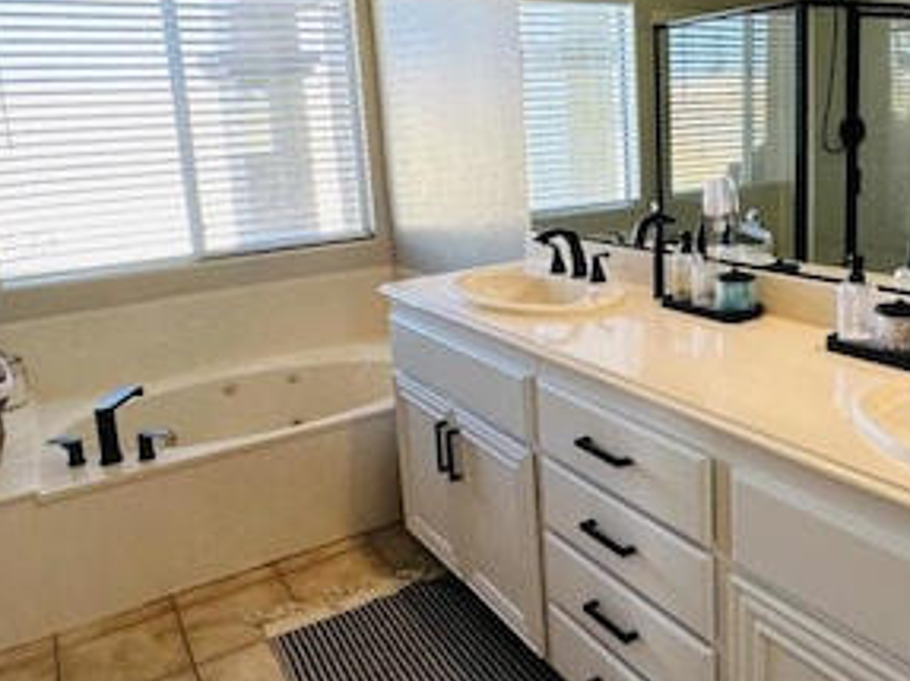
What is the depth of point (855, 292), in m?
1.64
